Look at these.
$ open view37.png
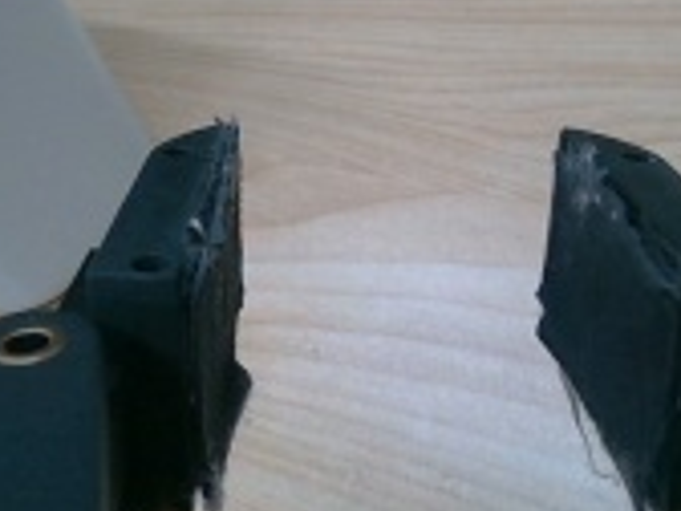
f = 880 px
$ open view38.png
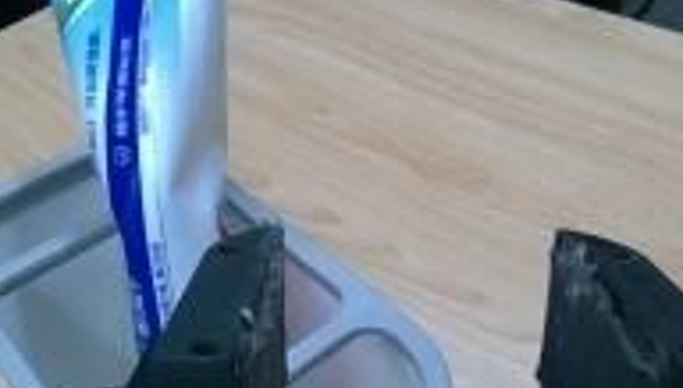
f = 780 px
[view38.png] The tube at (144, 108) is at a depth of 177 mm.
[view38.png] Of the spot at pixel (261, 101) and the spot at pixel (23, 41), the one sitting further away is the spot at pixel (23, 41).
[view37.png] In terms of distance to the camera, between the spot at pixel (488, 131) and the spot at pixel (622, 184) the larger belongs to the spot at pixel (488, 131).
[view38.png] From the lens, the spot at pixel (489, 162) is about 389 mm away.
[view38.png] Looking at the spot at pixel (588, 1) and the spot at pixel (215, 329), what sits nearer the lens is the spot at pixel (215, 329).
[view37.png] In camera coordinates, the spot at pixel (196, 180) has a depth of 90 mm.
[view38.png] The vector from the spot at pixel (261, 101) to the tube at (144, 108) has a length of 279 mm.
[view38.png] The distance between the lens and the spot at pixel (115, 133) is 181 mm.
